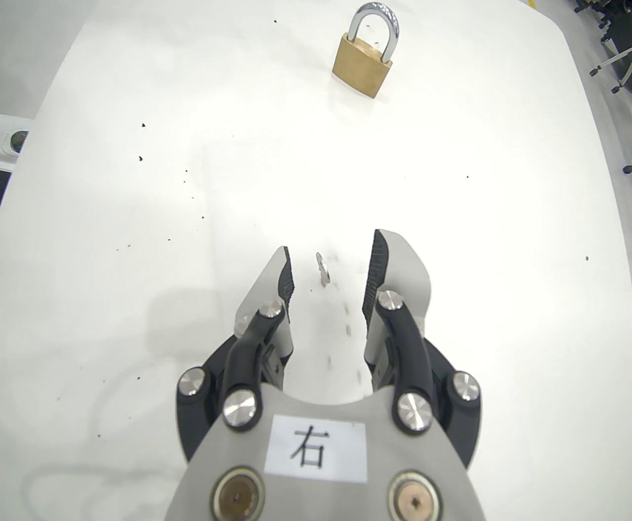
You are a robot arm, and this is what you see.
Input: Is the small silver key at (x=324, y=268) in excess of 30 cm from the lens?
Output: Nope.
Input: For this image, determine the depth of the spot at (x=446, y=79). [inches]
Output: 9.2 in.
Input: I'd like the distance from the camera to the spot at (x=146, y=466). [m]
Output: 0.116 m.
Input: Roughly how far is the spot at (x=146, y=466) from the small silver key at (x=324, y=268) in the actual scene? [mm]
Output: 157 mm.
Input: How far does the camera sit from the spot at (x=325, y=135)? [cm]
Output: 18.8 cm.
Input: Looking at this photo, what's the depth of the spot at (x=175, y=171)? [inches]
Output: 6.2 in.
